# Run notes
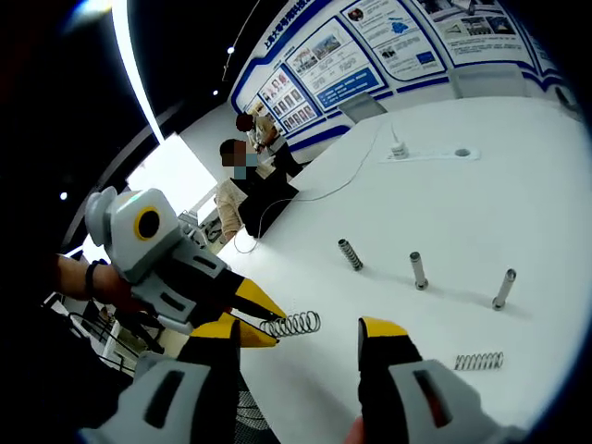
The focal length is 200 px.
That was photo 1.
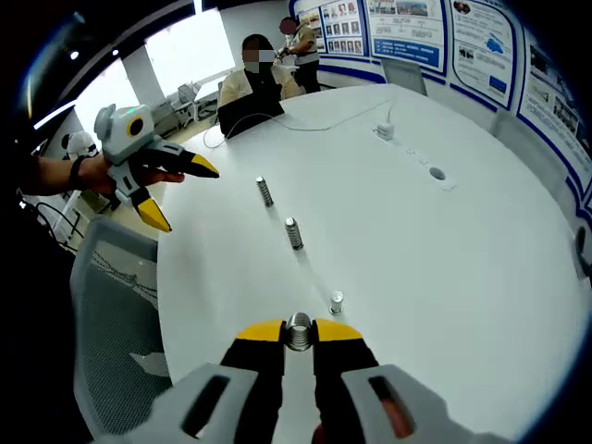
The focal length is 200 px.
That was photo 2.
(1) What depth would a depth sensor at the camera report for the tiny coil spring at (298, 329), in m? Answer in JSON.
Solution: {"result_m": 0.10}
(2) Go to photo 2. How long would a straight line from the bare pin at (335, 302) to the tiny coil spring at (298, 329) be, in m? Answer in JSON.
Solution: {"result_m": 0.08}
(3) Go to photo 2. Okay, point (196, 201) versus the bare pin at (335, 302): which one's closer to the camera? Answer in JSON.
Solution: {"result": "bare pin at (335, 302)"}
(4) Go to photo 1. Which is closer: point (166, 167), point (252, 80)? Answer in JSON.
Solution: {"result": "point (252, 80)"}
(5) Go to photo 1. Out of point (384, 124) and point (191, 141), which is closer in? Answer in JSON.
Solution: {"result": "point (384, 124)"}
